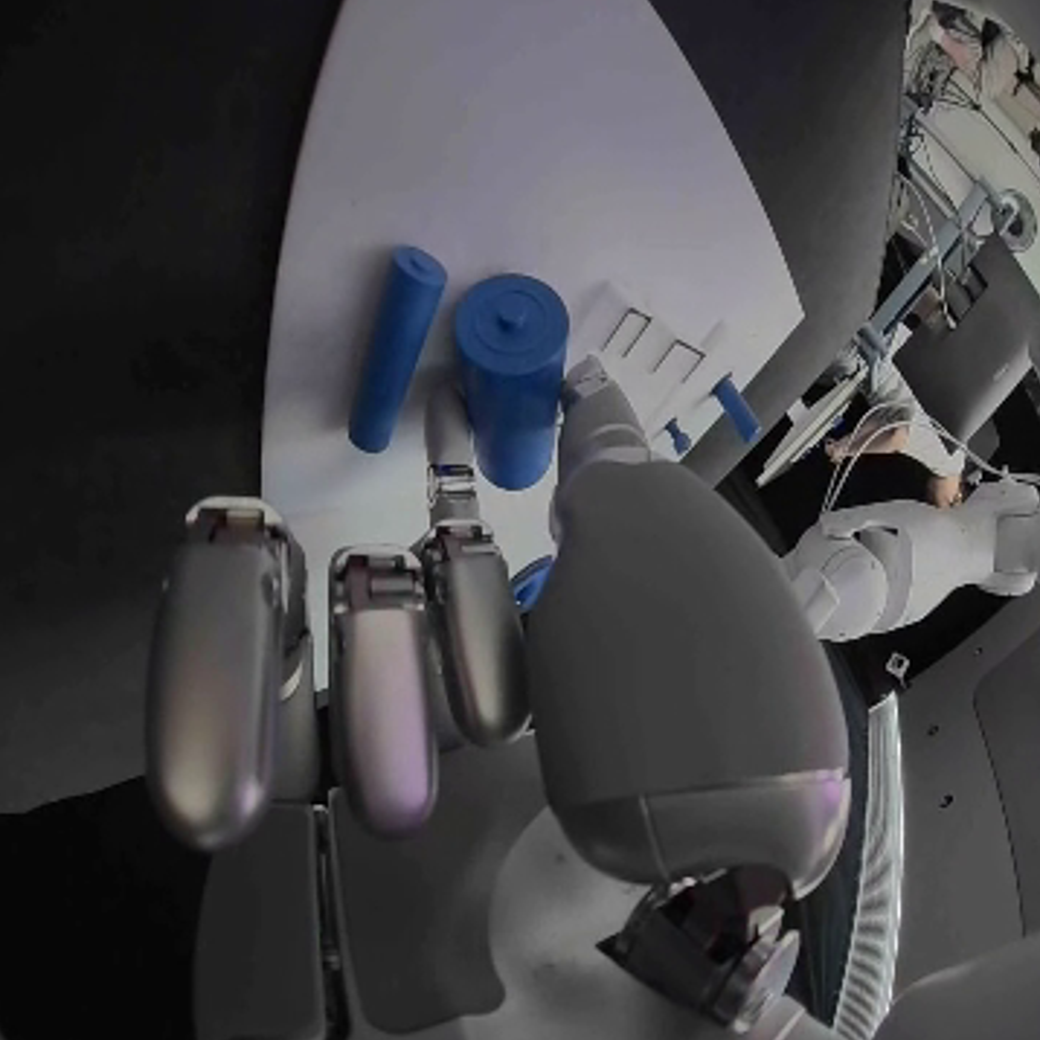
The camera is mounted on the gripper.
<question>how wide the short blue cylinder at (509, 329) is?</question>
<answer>28 millimetres.</answer>
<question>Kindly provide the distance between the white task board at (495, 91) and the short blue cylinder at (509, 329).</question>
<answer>51 millimetres.</answer>
